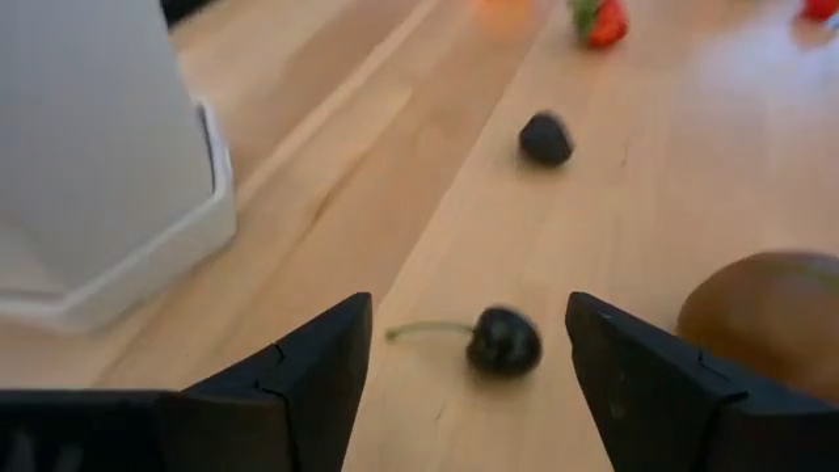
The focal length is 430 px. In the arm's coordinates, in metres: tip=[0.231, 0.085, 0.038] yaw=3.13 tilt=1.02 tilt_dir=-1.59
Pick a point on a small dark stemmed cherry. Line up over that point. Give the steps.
Small dark stemmed cherry: pixel (502, 342)
Spot straight below the gripper: (449, 385)
Error right in the picture ≈ 0.017 m
Error up in the picture ≈ 0.008 m
Picture right, in the arm's axes = (cos(yaw), sin(yaw)) = (cos(3.13), sin(3.13)) = (-1.000, 0.012)
Picture up, in the arm's axes = (-sin(yaw), cos(yaw)) = (-0.012, -1.000)
Move = error right * picture right + error up * picture up = 0.017 * (-1.000, 0.012) + 0.008 * (-0.012, -1.000) = (-0.017, -0.008) m
Target = tip + move = (0.231, 0.085) + (-0.017, -0.008) = (0.214, 0.077) m
Distance to move = sqrt((-0.017)^2 + (-0.008)^2) = 0.019 m
Lined up to begin with (within 0.02 m)? 0.019 < 0.02, so yes
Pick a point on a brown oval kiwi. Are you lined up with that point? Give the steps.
Brown oval kiwi: pixel (768, 319)
Spot straight below the gripper: (449, 385)
Error right in the picture ≈ 0.088 m
Error up in the picture ≈ 0.004 m
Picture right, in the arm's axes = (cos(yaw), sin(yaw)) = (cos(3.13), sin(3.13)) = (-1.000, 0.012)
Picture up, in the arm's axes = (-sin(yaw), cos(yaw)) = (-0.012, -1.000)
Move = error right * picture right + error up * picture up = 0.088 * (-1.000, 0.012) + 0.004 * (-0.012, -1.000) = (-0.088, -0.003) m
Target = tip + move = (0.231, 0.085) + (-0.088, -0.003) = (0.143, 0.082) m
Distance to move = sqrt((-0.088)^2 + (-0.003)^2) = 0.088 m
Lined up (within 0.02 m)? 0.088 >= 0.02, so no
